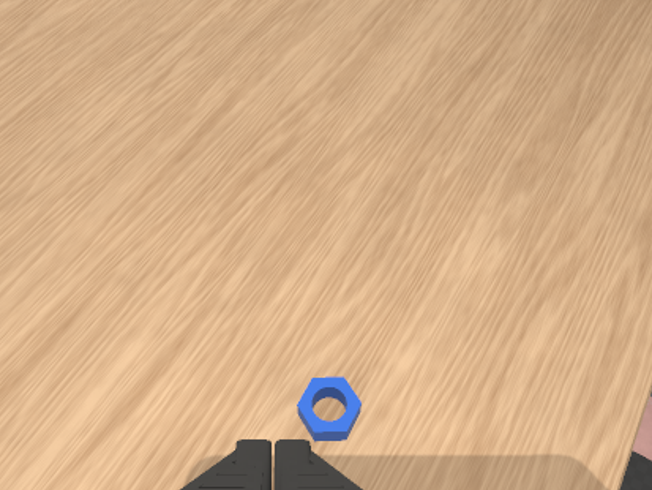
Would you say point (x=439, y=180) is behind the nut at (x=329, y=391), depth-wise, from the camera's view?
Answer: yes
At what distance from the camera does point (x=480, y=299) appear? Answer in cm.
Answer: It's about 50.8 cm away.
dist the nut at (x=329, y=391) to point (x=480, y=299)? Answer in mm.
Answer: Roughly 146 mm in a straight line.
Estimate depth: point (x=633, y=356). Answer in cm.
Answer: The camera is 48.2 cm from point (x=633, y=356).
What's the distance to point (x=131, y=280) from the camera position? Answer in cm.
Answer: It's about 51.7 cm away.
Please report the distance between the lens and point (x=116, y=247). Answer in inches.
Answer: I'd estimate 21.1 in.
